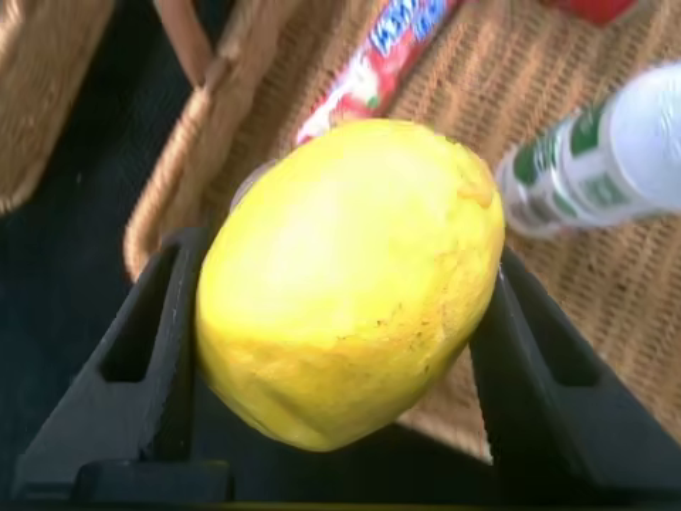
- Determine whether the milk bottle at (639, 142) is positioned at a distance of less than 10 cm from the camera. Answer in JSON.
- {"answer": false}
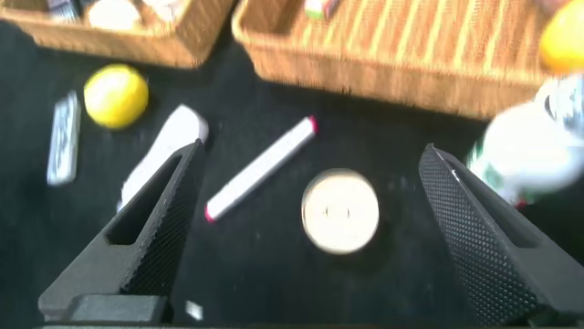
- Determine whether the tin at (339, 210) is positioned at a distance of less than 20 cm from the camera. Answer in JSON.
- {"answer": false}
